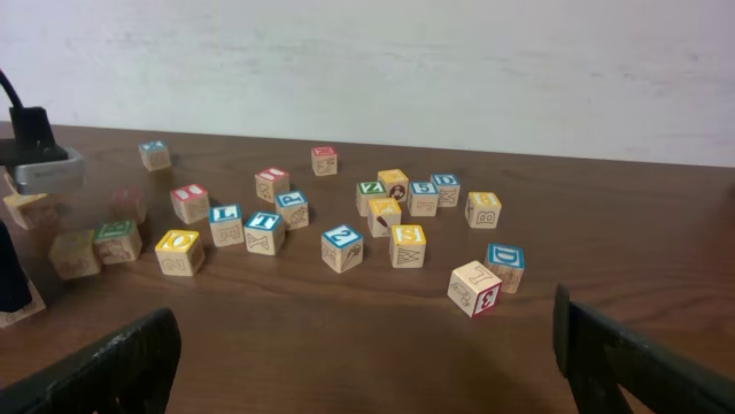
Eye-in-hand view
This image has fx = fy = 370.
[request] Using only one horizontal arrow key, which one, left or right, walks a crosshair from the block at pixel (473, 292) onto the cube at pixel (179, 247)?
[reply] left
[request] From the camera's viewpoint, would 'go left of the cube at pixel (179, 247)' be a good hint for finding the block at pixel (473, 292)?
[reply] no
